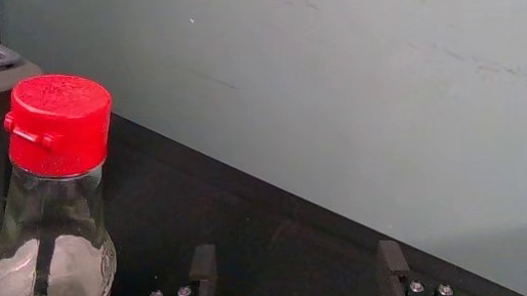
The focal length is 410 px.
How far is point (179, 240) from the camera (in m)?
0.32
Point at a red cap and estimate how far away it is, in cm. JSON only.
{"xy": [56, 122], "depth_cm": 12.7}
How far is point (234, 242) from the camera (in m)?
0.33
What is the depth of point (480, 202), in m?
0.67
